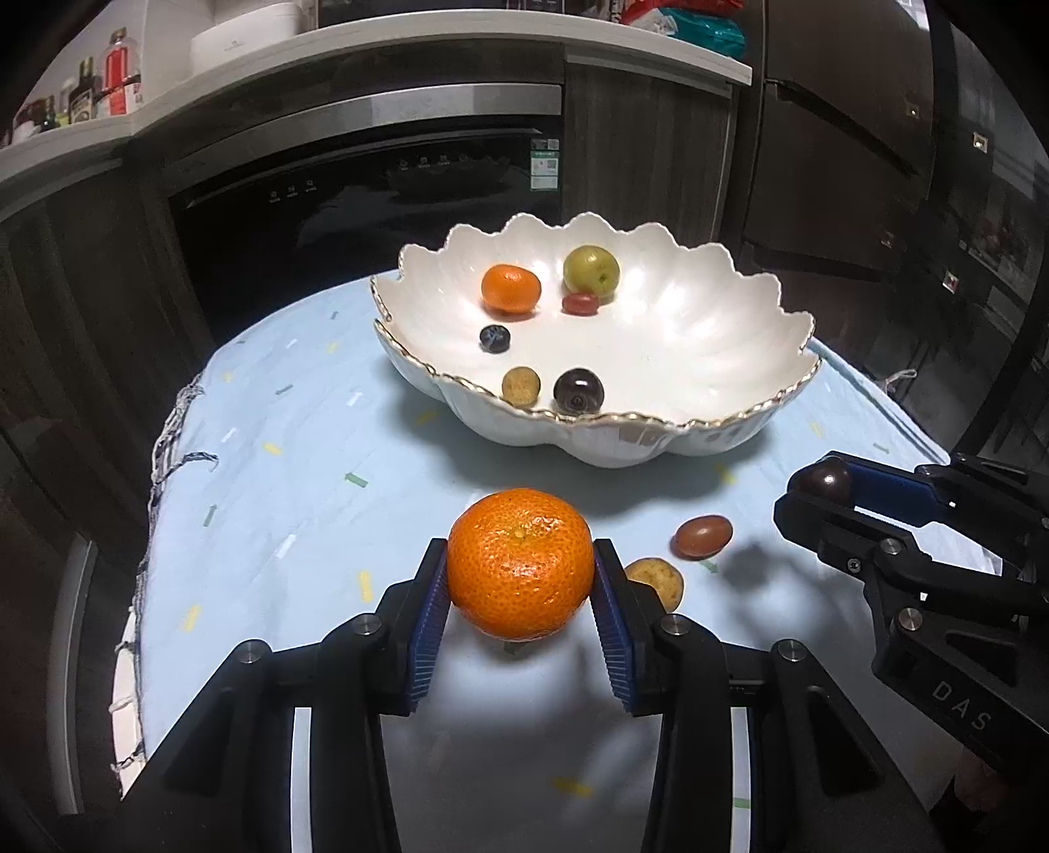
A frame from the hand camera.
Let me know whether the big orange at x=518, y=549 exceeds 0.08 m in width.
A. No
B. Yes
A. No
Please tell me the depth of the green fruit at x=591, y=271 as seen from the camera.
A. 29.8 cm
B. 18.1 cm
A. 29.8 cm
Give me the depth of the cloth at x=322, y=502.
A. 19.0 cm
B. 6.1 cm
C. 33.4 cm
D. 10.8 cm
A. 19.0 cm
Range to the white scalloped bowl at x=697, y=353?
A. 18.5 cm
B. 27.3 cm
B. 27.3 cm
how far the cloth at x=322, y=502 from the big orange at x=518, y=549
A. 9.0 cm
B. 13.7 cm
B. 13.7 cm
